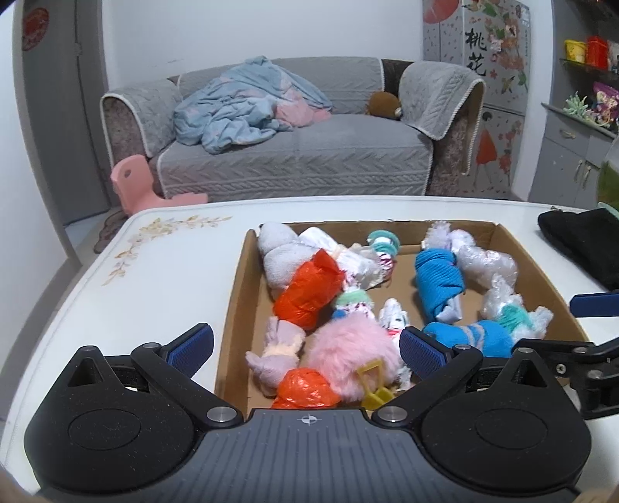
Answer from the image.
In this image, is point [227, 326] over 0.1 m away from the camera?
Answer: Yes.
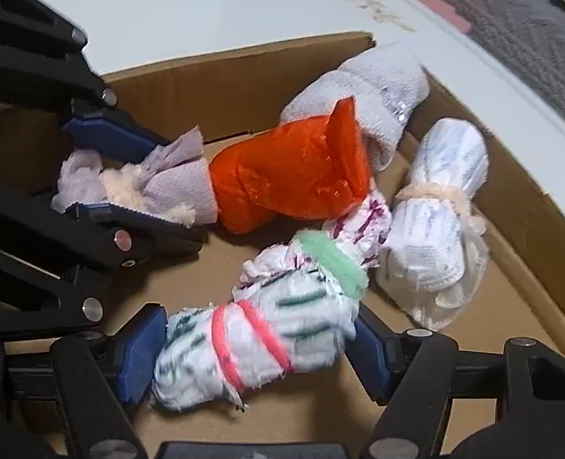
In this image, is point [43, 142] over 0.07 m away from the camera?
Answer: Yes.
